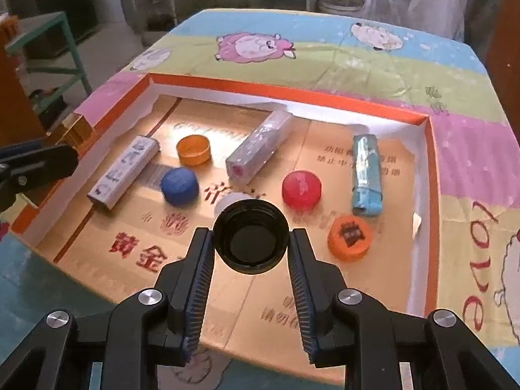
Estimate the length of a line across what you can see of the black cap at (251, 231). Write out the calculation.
Actual size ≈ 3.1 cm
Edge pixels: (251, 198), (251, 273)
Size in the image = 273 − 198 = 75 px
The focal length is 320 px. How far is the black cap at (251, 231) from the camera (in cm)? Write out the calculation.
Depth = focal length × actual size / size in the image = 320 × 3.1 / 75 = 13.2 cm
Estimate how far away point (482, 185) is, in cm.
23.1
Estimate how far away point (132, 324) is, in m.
0.066
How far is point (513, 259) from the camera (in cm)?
17.5
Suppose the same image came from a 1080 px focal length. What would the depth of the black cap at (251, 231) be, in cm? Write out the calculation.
Depth = focal length × actual size / size in the image = 1080 × 3.1 / 75 = 44.6 cm
